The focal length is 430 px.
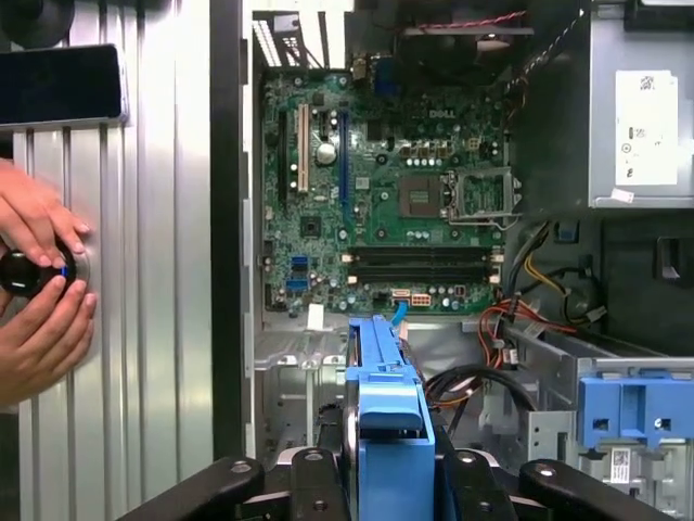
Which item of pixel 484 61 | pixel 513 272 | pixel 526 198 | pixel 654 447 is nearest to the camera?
pixel 654 447

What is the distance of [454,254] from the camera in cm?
43.9

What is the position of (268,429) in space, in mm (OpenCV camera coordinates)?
(-85, 178, 466)

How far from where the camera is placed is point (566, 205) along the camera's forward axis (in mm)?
329

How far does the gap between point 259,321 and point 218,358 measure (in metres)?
0.15

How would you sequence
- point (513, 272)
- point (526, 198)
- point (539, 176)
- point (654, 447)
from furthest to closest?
1. point (513, 272)
2. point (526, 198)
3. point (539, 176)
4. point (654, 447)

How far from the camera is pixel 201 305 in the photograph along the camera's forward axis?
466mm

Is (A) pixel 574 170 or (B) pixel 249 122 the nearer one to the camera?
(B) pixel 249 122

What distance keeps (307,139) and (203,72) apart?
145mm

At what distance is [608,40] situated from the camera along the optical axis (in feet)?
0.96

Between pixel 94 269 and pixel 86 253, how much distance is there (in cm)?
2.0

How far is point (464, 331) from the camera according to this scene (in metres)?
0.45

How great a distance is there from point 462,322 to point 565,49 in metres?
0.26

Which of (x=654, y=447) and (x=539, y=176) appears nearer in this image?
(x=654, y=447)

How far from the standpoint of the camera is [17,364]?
417 mm

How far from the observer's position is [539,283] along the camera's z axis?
45.2 centimetres

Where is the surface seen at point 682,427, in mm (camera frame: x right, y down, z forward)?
(228, 109, 288)

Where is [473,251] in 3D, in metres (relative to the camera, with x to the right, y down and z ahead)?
(0.129, -0.015, 0.439)

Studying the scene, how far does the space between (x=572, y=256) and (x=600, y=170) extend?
177 millimetres

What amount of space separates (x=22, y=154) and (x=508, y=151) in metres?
0.52

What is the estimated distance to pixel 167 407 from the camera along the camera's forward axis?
0.47 m

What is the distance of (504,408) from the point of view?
1.331 ft

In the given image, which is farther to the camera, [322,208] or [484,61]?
[322,208]
